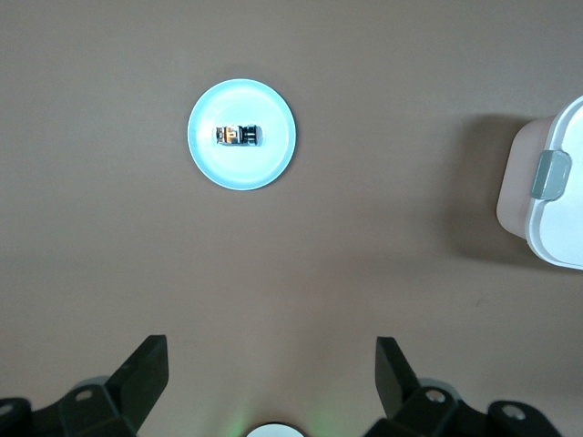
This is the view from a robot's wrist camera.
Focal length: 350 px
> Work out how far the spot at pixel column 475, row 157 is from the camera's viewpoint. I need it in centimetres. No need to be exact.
61
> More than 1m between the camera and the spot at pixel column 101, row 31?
No
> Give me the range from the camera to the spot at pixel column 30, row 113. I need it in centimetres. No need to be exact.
62
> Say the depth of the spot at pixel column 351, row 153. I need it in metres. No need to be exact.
0.62
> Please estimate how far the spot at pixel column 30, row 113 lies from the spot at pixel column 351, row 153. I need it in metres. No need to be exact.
0.57
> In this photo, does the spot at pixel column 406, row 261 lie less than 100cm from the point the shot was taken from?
Yes
